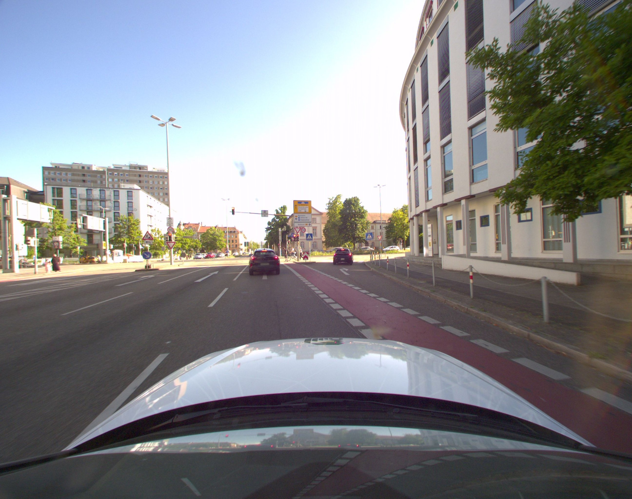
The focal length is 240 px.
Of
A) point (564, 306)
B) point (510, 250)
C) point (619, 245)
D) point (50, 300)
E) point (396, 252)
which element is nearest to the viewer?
point (564, 306)

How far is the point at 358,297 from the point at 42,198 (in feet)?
272

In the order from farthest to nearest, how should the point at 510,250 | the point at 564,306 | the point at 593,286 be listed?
1. the point at 510,250
2. the point at 593,286
3. the point at 564,306

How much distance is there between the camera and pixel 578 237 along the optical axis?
9.97m

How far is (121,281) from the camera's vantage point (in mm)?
12004

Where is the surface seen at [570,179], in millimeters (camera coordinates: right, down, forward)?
(5309, -1443, 5014)

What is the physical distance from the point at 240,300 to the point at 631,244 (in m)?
14.0

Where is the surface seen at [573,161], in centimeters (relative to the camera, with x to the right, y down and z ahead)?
(556, -187, 519)

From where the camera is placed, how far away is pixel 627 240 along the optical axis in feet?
28.9

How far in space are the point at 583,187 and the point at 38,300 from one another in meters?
14.8

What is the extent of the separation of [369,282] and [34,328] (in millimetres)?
10007

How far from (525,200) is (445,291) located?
10.8 feet

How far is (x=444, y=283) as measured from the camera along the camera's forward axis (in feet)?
30.0

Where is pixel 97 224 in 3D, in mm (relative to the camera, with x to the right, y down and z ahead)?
(-33030, -3495, 35042)

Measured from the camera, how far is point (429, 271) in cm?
1303

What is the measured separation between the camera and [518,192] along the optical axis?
632 centimetres

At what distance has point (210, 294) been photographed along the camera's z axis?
7930mm

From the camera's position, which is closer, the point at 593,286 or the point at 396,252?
the point at 593,286

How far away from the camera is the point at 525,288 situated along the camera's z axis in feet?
24.4

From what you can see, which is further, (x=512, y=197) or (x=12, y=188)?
(x=12, y=188)

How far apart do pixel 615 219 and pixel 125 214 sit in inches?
3159

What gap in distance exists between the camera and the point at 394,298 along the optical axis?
7.21 metres

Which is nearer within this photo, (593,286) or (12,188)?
(593,286)
